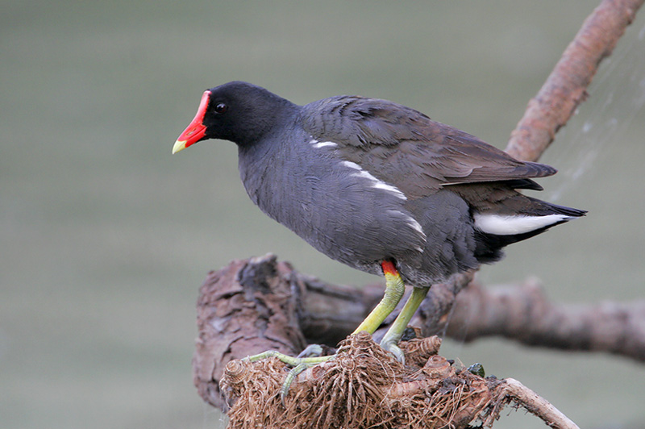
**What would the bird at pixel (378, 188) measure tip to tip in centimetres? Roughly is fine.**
Around 30 centimetres.

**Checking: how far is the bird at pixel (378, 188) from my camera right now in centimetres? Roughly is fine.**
Around 73 centimetres.

